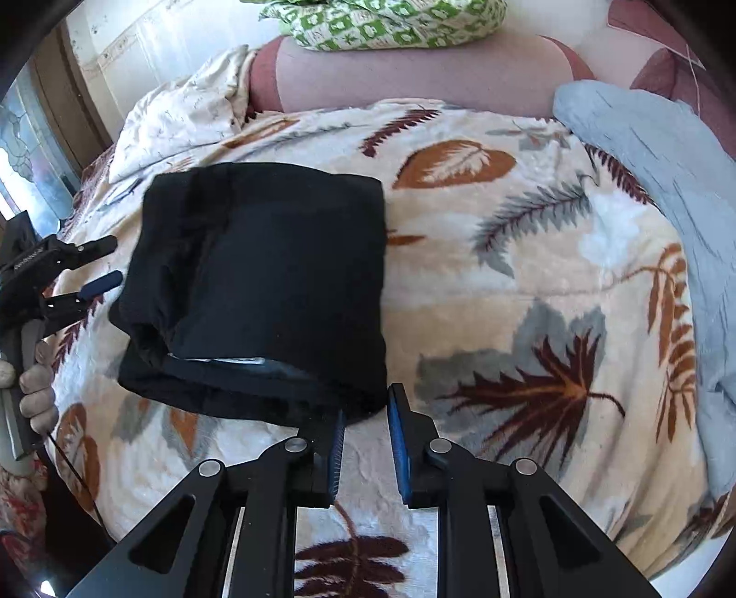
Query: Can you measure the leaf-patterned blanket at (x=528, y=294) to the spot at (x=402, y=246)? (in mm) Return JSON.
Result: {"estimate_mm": 101}
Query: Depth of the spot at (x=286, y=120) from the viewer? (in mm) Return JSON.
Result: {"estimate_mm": 435}
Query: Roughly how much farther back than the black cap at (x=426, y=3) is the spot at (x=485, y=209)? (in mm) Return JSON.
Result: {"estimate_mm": null}
